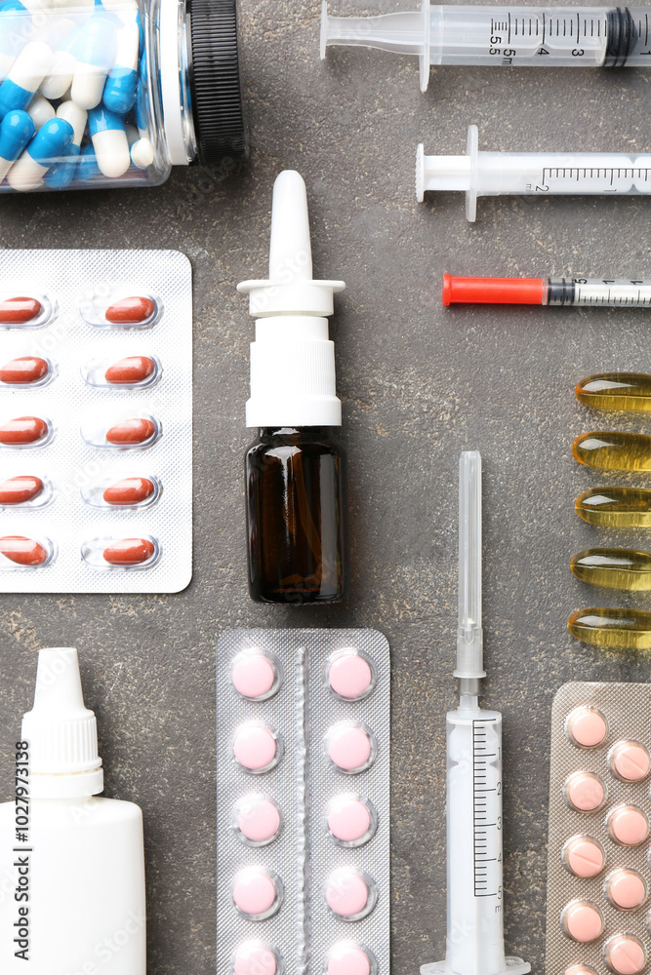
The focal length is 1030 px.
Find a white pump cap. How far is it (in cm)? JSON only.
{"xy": [292, 324], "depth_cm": 23.9}
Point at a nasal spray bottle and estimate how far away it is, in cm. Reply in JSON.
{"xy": [294, 421], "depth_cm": 23.9}
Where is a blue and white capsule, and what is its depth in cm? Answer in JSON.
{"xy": [123, 71], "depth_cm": 23.6}
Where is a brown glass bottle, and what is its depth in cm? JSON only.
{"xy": [296, 517], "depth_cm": 24.2}
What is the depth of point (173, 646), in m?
0.262
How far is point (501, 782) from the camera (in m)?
0.256
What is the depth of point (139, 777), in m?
0.262
